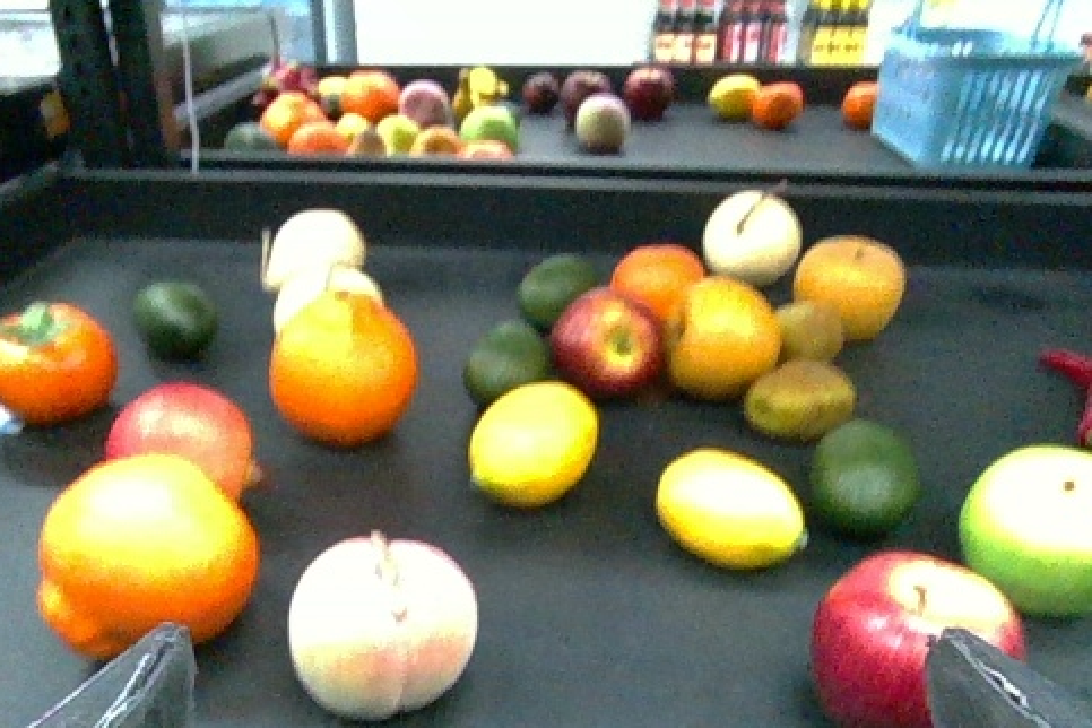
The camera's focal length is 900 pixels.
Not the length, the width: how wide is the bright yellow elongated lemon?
85 millimetres

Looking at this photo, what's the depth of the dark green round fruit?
504 millimetres

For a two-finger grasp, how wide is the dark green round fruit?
57 millimetres

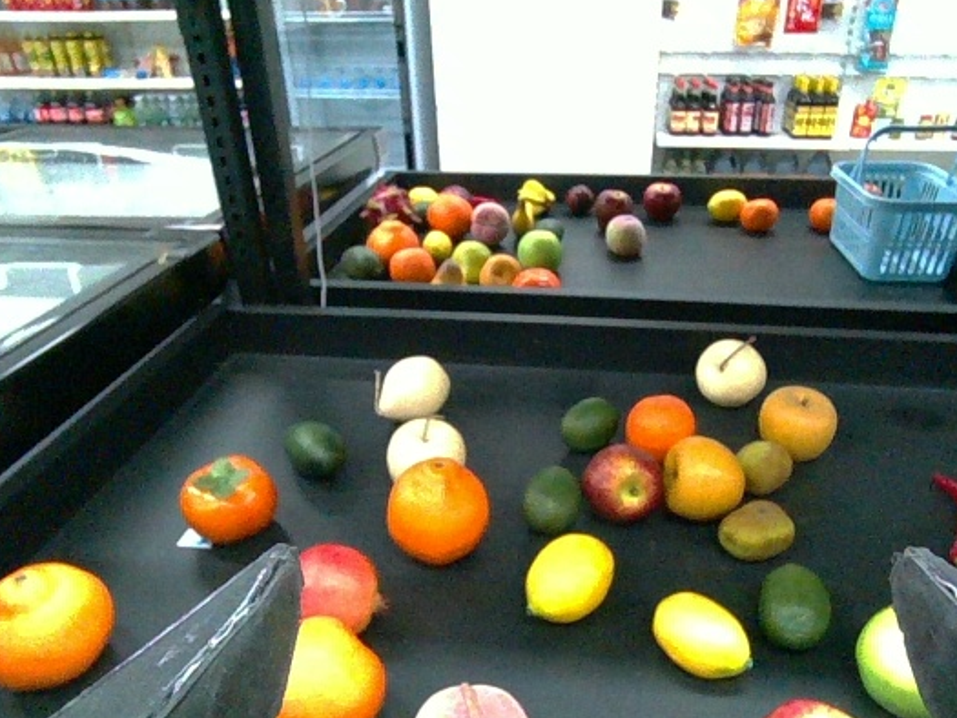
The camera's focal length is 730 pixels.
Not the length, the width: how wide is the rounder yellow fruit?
73 millimetres

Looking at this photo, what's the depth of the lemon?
580 millimetres

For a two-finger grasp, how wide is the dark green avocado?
59 millimetres

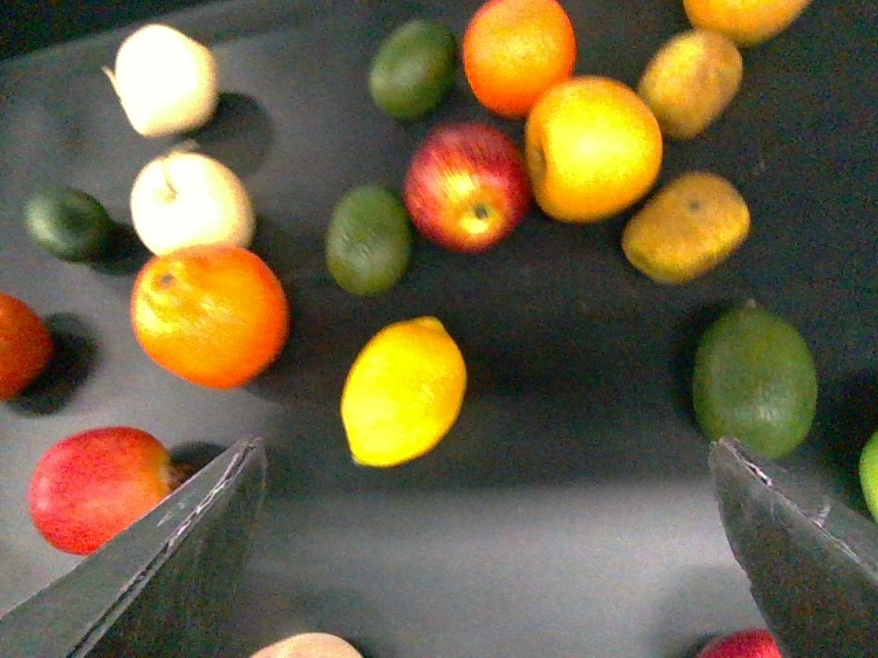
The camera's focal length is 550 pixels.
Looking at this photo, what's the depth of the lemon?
299 millimetres

